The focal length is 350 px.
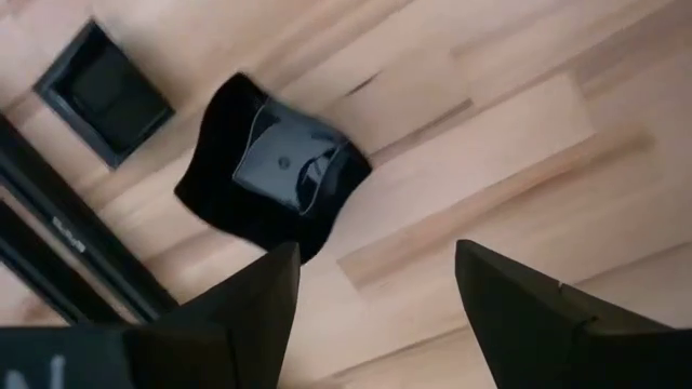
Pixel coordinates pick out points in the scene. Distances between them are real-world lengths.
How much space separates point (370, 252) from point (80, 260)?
208 mm

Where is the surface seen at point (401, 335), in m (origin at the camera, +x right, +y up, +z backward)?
(0.040, -0.105, -0.265)

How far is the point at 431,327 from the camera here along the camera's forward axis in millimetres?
260

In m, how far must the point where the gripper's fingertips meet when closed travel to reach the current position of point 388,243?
0.13

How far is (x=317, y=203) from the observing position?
225mm

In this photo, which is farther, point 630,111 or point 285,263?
point 630,111

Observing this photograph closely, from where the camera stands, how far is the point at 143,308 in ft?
0.86

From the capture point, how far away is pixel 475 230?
226mm

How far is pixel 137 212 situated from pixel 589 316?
0.870 feet

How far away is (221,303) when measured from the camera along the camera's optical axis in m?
0.07

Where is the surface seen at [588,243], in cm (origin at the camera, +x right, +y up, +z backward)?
(15.3, -2.9, -22.1)

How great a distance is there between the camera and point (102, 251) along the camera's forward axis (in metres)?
0.25

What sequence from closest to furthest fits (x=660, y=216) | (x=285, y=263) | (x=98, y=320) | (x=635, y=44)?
1. (x=285, y=263)
2. (x=635, y=44)
3. (x=660, y=216)
4. (x=98, y=320)

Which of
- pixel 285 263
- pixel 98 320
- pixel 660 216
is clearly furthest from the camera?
pixel 98 320

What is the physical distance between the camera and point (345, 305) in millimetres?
259

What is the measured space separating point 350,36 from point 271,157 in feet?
0.28

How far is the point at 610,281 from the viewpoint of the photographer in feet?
0.75

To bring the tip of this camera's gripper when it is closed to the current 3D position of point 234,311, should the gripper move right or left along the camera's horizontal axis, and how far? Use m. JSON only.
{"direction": "left", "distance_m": 0.031}

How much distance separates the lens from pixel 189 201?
0.21 m

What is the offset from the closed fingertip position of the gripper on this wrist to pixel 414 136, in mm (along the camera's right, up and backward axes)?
(29, 55, -97)

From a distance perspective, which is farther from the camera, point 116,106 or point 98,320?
point 98,320

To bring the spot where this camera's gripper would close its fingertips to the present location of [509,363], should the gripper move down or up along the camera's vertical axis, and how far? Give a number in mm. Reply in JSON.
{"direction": "down", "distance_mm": 18}

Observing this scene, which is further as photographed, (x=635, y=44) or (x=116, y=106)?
(x=116, y=106)

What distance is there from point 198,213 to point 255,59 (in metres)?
0.10

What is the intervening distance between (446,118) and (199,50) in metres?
0.15

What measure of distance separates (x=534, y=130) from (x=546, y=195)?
42mm

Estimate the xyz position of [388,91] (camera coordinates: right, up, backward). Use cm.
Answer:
(2.3, 6.0, -19.8)
